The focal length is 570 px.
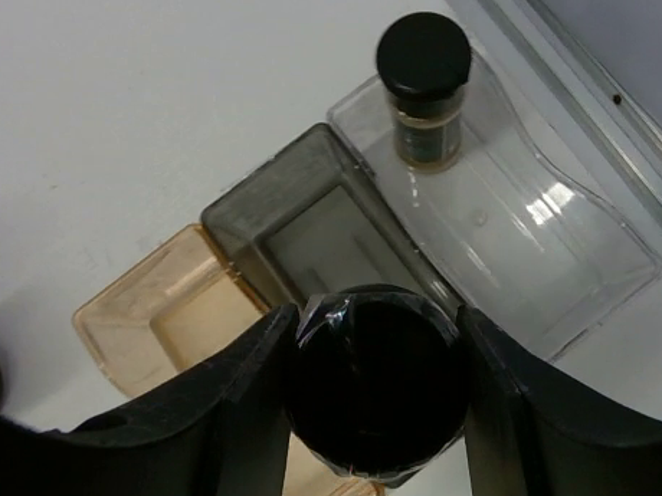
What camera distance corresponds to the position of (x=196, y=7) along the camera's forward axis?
381 mm

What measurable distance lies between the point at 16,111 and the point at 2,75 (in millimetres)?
30

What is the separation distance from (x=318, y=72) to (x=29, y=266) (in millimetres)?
219

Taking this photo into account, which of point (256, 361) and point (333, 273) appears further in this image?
point (333, 273)

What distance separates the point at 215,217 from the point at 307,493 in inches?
6.24

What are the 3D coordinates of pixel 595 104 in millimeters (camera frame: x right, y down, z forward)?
(165, -90, 339)

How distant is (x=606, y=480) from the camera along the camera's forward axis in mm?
47

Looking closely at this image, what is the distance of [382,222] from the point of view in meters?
0.333

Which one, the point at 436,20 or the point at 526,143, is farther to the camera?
the point at 526,143

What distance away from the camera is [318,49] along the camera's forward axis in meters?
0.360

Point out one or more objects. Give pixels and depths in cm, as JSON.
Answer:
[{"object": "tray", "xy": [167, 322], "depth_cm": 34.8}, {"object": "raised metal rail", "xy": [613, 98], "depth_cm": 36.9}, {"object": "black-capped shaker", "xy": [376, 378], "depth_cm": 11.7}]

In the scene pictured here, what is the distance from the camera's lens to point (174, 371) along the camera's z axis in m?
0.338

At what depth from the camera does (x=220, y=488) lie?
78 mm

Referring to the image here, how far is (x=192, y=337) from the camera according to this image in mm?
343

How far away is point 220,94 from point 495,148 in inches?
6.94

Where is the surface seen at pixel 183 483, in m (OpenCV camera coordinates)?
(-0.016, 0.026, 0.065)

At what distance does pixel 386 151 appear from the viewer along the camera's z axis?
0.339m
